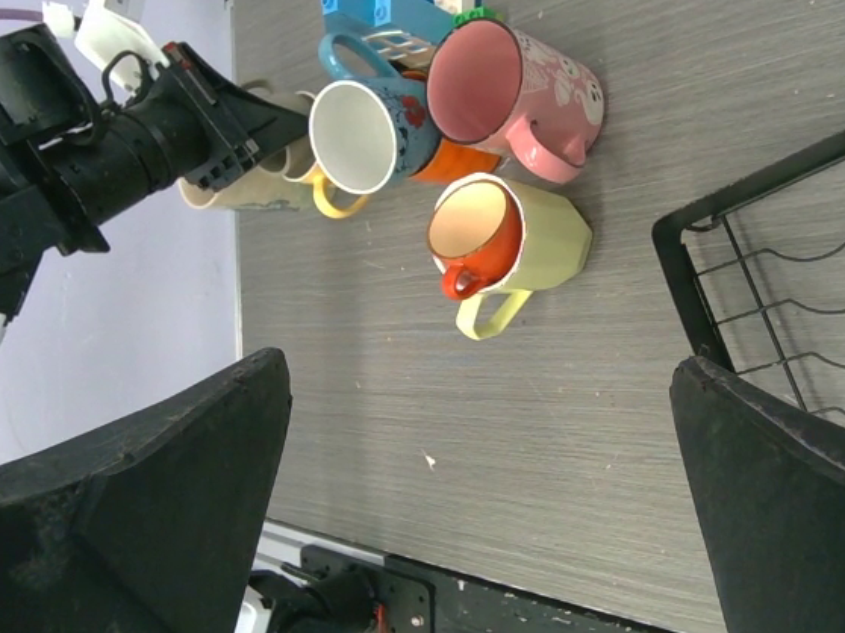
In the horizontal range covered by the light blue cup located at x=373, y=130 and the pink mug located at x=515, y=96, is the light blue cup at the right or left end?
Answer:
left
Which of the light blue cup or the pink mug located at x=515, y=96 would a right-to-left scan of the image pass over first?
Answer:
the pink mug
